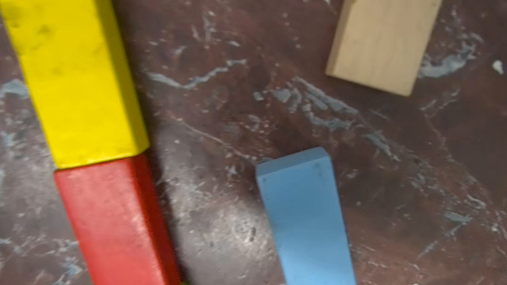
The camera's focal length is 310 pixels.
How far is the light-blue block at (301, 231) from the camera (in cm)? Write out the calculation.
Real size ≈ 2.8 cm
Opposite edges: (274, 239), (343, 220)
Apparent size = sqrt((343 - 274)^2 + (239 - 220)^2) = 72 px
Distance = focal length * real size / apparent size = 310 * 2.8 / 72 = 12.1 cm
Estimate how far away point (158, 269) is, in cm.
12.4
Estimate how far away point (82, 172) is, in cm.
11.2
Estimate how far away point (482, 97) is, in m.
0.13
